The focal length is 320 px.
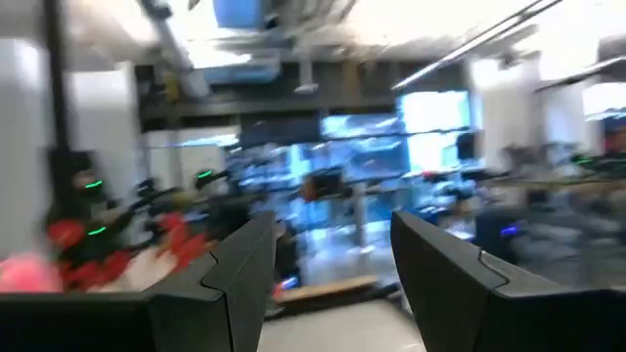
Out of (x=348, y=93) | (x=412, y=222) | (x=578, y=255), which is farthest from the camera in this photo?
(x=348, y=93)

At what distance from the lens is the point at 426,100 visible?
4.509 m

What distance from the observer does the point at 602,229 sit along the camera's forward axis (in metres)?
2.866

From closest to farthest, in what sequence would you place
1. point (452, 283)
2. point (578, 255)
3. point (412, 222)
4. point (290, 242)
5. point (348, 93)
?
point (452, 283)
point (412, 222)
point (290, 242)
point (578, 255)
point (348, 93)

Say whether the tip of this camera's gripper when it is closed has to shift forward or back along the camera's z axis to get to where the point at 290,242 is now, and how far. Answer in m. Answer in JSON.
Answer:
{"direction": "forward", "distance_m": 0.566}

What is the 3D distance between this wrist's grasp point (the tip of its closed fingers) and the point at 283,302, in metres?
0.885

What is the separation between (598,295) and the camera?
4.1 cm

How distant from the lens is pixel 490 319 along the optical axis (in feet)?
0.197

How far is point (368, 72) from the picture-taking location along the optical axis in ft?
14.740

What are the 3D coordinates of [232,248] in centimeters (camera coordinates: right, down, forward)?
(-1.9, 1.8, 7.6)

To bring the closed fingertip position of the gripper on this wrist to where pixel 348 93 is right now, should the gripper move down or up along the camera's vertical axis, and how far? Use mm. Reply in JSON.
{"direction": "up", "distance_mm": 1149}

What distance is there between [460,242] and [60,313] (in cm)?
8.0

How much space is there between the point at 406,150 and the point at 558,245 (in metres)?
2.046

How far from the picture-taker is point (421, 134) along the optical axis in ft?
14.745

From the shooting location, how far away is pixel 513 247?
3275 mm

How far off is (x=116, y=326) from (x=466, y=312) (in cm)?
6.5

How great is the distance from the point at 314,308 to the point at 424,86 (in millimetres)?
4278

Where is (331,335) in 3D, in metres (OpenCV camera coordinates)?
(0.043, 0.377, 0.739)

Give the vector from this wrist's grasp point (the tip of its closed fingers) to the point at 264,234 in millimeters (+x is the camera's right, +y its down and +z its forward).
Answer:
(-23, -2, -24)

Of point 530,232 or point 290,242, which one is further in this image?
point 530,232

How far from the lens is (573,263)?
2968mm

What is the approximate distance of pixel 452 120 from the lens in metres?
4.498

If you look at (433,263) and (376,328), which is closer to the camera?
(433,263)

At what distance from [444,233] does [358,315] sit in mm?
830

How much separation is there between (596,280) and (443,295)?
3.530 metres

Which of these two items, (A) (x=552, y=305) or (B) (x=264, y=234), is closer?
(A) (x=552, y=305)

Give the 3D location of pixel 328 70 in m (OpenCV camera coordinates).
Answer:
(0.217, -1.438, 4.433)
